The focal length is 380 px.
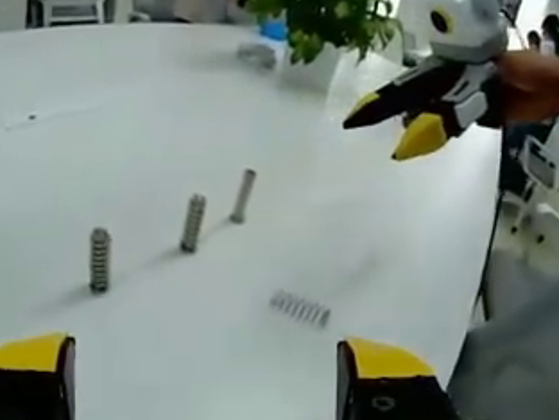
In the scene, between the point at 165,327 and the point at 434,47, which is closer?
the point at 165,327

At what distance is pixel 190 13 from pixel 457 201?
142.8cm

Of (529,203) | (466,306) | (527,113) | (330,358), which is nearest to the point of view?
(330,358)

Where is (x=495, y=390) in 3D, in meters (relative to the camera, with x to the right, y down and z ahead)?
(0.198, 0.162, 0.270)

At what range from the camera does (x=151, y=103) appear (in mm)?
586

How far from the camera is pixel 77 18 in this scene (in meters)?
2.432

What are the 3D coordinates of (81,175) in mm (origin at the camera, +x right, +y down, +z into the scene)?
(-217, -36, 375)

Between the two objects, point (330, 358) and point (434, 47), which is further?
point (434, 47)

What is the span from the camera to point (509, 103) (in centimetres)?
31.4

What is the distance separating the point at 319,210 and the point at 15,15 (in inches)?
112.34

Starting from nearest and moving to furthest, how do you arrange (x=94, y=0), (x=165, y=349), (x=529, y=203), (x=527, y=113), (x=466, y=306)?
(x=165, y=349), (x=527, y=113), (x=466, y=306), (x=94, y=0), (x=529, y=203)

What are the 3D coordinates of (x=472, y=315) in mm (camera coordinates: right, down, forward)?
(217, 119, 373)

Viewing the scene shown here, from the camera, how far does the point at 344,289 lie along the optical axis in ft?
1.166

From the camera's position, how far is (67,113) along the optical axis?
0.476 metres

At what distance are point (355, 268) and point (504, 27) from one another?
0.919 ft

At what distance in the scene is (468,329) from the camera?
0.357m

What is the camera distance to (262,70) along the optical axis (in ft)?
3.091

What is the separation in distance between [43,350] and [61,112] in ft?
1.672

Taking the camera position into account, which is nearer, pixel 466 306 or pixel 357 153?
pixel 466 306

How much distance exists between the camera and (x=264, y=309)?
1.010 ft

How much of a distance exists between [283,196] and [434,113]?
0.223 m

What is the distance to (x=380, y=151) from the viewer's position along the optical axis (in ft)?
2.242

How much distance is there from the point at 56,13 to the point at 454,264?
122.18 inches
